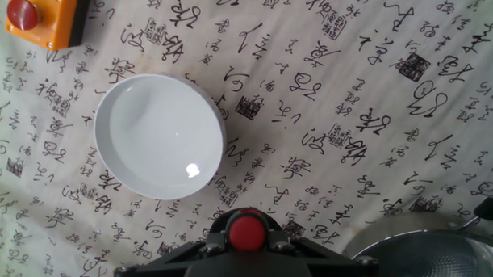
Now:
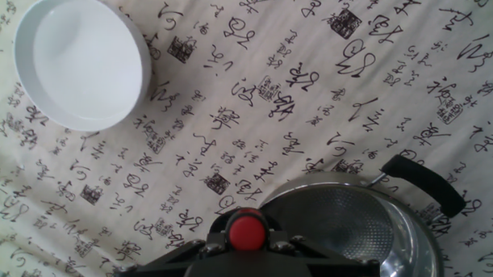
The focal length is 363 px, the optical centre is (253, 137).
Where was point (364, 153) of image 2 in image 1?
[442, 189]
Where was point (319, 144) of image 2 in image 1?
[396, 185]
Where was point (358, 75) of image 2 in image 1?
[431, 115]
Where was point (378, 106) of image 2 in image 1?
[454, 142]
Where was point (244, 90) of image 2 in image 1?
[314, 139]
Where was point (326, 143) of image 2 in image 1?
[403, 183]
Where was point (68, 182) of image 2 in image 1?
[145, 242]
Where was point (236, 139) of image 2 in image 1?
[308, 186]
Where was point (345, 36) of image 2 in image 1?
[415, 79]
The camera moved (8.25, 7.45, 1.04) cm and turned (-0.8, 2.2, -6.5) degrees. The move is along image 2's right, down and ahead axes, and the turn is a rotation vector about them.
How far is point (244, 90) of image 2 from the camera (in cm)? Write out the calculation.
In image 1: (314, 139)
Lens distortion: small
With the camera's turn undone = (314, 139) rotated by (0.8, -2.2, 6.5) degrees = (299, 140)
Shift in x = 299 − 244 = 55 px
Pixels from centre = 299 − 253 = 46 px
Depth = (focal length × move right − pixels from centre × move ahead) / shift = (363 × 8.25 − 46 × 1.04) / 55 = (2994.75 − 47.84) / 55 = 2946.91 / 55 = 53.6 cm
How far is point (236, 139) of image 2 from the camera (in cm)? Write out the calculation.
In image 1: (308, 186)
Lens distortion: small
With the camera's turn undone = (308, 186) rotated by (0.8, -2.2, 6.5) degrees = (288, 186)
Shift in x = 288 − 236 = 52 px
Pixels from centre = 288 − 253 = 35 px
Depth = (focal length × move right − pixels from centre × move ahead) / shift = (363 × 8.25 − 35 × 1.04) / 52 = (2994.75 − 36.4) / 52 = 2958.35 / 52 = 56.9 cm
